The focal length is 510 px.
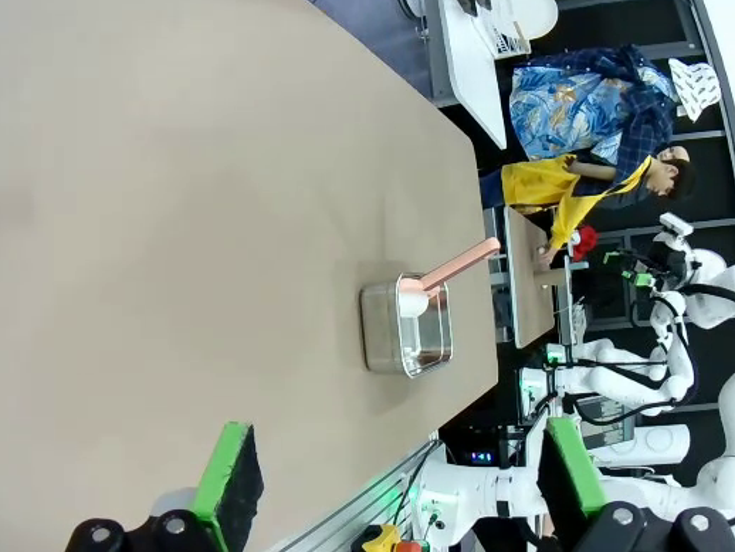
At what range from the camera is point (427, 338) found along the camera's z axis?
2.450 feet

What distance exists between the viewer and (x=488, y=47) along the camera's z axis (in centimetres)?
167.3

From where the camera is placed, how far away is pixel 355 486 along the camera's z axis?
558mm

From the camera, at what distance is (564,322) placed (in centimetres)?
335.0

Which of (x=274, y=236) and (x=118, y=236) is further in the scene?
(x=274, y=236)

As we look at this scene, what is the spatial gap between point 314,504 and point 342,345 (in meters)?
0.178

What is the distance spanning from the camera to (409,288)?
622 mm

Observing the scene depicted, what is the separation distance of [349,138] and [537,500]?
0.815 metres

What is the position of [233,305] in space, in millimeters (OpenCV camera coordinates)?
(-113, 25, 423)

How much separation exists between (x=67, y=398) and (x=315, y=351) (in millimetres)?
285

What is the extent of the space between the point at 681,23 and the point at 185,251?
5.715 m

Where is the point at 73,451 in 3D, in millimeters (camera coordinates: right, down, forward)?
(-183, 106, 269)

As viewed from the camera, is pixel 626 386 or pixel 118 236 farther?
pixel 626 386

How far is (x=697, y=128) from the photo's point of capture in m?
3.938

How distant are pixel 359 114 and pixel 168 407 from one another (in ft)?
1.561

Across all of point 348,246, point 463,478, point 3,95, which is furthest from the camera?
point 463,478

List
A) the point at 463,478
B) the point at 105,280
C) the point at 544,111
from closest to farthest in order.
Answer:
the point at 105,280 → the point at 463,478 → the point at 544,111

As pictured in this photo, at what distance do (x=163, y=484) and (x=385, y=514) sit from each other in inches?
27.11

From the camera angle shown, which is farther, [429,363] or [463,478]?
[463,478]

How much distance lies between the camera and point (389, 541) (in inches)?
31.40

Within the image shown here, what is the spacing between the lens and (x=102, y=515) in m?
0.278

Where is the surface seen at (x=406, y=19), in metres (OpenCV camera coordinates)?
(0.247, -1.736, 3.184)

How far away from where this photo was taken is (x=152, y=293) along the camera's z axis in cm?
34.7
